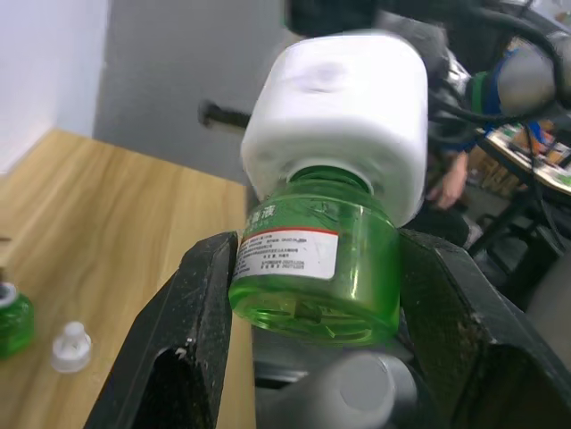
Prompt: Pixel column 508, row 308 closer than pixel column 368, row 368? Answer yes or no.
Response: yes

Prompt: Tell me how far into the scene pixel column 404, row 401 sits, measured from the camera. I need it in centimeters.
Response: 32.4 cm

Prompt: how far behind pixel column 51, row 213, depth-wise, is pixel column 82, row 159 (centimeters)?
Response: 9.1 cm

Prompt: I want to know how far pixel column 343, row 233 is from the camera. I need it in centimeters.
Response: 7.8 cm

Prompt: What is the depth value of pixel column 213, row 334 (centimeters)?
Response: 6.7 cm

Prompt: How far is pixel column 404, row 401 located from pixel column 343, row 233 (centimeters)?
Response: 31.4 cm

